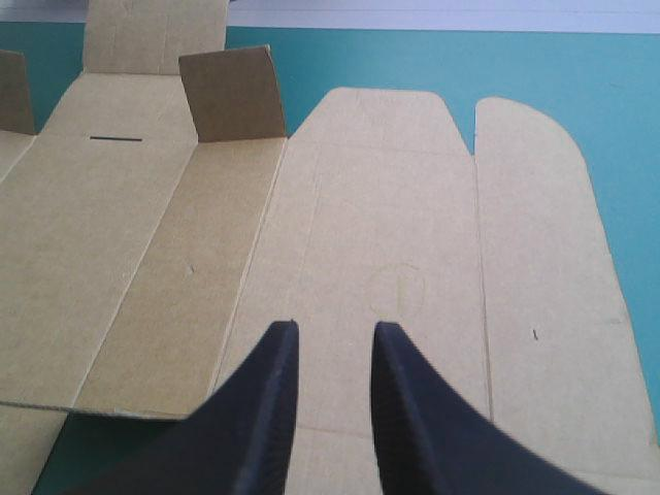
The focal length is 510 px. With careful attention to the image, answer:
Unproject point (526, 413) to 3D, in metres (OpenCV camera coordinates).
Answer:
(0.128, 0.123, 0.333)

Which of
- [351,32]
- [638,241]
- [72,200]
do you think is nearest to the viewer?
[638,241]

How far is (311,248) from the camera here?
1.415 feet

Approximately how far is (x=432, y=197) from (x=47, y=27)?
0.620 meters

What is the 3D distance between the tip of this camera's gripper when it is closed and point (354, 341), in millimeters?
256

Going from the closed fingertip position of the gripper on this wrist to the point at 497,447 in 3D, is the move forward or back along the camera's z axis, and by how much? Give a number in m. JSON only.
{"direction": "back", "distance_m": 0.051}

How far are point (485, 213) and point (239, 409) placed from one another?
39.7 cm

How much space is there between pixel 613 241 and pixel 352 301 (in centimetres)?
21.9

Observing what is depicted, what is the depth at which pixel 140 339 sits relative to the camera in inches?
15.16

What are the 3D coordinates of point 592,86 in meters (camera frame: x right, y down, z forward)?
(0.283, -0.148, 0.553)

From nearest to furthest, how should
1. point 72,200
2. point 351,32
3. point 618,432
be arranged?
point 618,432, point 72,200, point 351,32

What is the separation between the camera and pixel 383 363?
0.329ft

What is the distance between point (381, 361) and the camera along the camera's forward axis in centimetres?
10.3

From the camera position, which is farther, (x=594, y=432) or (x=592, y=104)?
(x=592, y=104)

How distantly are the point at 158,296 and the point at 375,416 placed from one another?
0.332 m

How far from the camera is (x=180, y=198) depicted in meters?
0.483

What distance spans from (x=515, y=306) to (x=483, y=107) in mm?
244

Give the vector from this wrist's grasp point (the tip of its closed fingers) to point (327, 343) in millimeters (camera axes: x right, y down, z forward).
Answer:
(-2, 56, 249)

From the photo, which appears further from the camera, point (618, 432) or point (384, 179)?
point (384, 179)

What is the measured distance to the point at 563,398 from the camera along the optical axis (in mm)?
338

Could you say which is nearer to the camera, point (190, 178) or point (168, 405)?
point (168, 405)

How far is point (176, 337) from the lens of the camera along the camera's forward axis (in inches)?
15.06

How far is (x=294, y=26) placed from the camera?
2.254ft

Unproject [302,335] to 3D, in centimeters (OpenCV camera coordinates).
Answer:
(-1.9, 8.3, 37.8)

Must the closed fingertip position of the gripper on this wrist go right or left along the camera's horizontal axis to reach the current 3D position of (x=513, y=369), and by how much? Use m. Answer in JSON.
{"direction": "right", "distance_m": 0.125}

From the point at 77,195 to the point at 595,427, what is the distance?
473 mm

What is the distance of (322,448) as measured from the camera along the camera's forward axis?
0.325m
